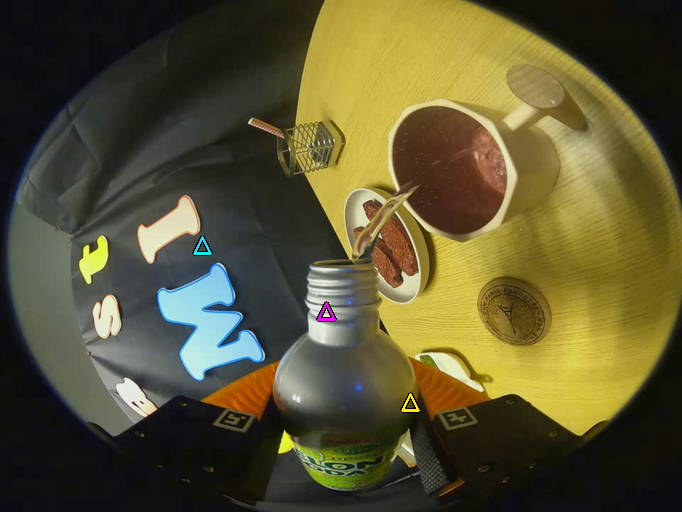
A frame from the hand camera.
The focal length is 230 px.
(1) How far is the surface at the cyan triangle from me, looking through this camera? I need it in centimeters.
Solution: 62.0 centimetres
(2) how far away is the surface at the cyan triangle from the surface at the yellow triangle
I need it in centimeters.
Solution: 71.3 centimetres
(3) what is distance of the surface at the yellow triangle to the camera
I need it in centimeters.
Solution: 7.9 centimetres
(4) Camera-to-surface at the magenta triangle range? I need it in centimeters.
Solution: 8.6 centimetres
